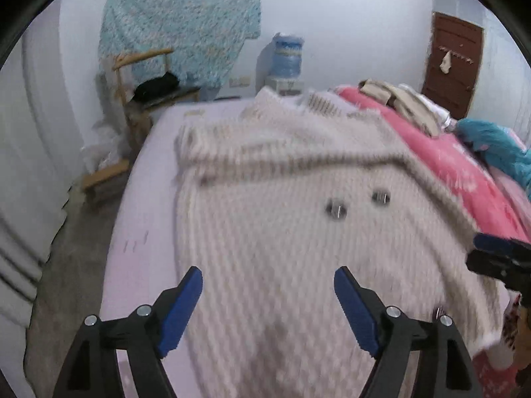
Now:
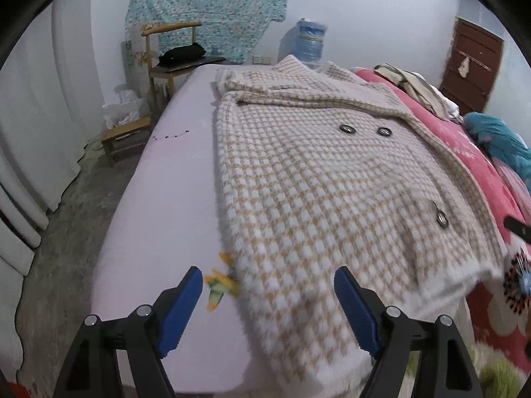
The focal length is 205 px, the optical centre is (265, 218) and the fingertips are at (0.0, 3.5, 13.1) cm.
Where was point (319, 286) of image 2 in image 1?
out of view
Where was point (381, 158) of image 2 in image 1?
[377, 257]
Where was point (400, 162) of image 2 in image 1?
[400, 248]
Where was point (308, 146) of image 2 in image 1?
[284, 248]
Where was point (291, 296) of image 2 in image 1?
out of view
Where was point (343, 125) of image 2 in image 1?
[331, 203]
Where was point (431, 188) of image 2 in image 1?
[434, 275]
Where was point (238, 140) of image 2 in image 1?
[200, 254]
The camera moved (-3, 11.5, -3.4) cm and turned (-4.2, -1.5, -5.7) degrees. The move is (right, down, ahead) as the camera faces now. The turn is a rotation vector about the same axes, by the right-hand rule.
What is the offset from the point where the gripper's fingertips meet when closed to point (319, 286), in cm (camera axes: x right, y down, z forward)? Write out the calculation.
In image 1: out of view, so can't triangulate
Depth by eye ≈ 14.0 cm
Right of the camera ≈ 4.0 cm
Down from the camera ≈ 4.9 cm
Offset = (right, down, depth) - fingertips = (4.0, 4.9, 14.0) - (0.0, 3.5, 13.1) = (4.0, 1.4, 0.9) cm
Between the fingers? maybe
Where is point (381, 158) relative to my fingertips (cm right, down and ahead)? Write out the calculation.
In image 1: (377, 257)
Lens distortion: too large to triangulate
Depth by eye ≈ 22.7 cm
Right of the camera ≈ 15.1 cm
Down from the camera ≈ -7.8 cm
Offset = (right, down, depth) - fingertips = (15.1, -7.8, 22.7) - (0.0, 3.5, 13.1) = (15.1, -11.3, 9.6) cm
Between the fingers? no
